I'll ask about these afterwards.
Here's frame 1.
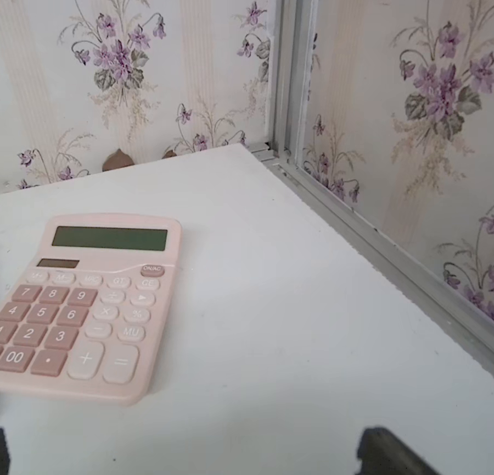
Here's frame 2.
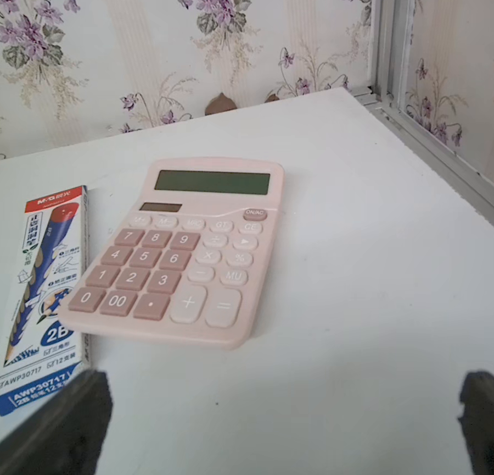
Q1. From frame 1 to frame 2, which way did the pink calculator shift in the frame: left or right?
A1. right

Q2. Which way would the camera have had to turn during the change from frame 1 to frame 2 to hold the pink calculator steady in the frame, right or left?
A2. right

